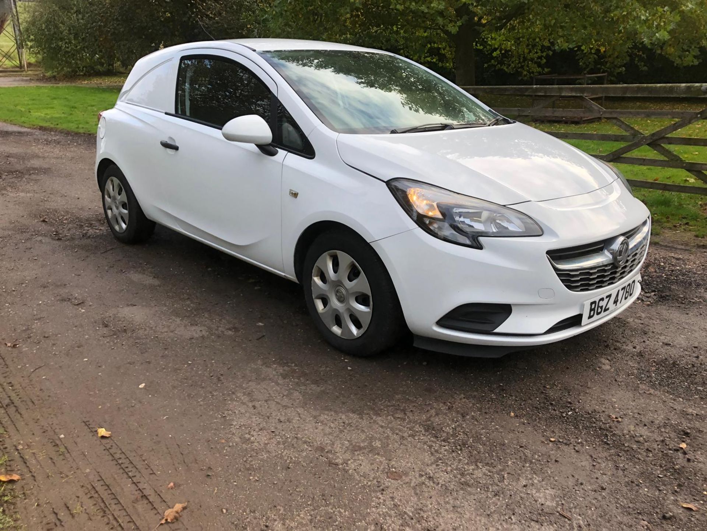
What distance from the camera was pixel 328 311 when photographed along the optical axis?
3.84 meters

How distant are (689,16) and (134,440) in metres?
17.3

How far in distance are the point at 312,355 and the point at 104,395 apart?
1.16 m

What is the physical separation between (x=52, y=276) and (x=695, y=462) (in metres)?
4.51

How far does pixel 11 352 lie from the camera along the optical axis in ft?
12.6

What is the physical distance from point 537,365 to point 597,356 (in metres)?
0.40

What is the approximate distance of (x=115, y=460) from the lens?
9.35 ft

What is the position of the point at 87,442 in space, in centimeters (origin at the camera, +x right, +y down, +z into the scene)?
(-121, 81, 297)

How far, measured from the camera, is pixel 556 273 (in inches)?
127

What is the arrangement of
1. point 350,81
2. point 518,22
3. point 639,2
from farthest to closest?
1. point 518,22
2. point 639,2
3. point 350,81

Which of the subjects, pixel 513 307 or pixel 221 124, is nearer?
pixel 513 307

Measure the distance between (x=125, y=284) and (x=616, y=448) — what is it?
3610mm

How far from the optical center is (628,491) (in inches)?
105

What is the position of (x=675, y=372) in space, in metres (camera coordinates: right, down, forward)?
(1.80, 0.60, 3.66)

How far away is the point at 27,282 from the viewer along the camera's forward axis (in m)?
4.94

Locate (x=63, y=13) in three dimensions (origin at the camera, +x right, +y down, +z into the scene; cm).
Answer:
(-1190, -1033, 2680)

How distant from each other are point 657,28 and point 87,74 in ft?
76.4

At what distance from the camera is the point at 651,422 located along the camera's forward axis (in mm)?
3166

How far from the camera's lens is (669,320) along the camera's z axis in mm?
4371

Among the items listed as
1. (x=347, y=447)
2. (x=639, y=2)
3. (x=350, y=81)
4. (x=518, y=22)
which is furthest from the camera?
(x=518, y=22)

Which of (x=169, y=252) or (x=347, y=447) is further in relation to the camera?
(x=169, y=252)

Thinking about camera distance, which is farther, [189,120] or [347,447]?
[189,120]

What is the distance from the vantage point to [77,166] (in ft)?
31.8
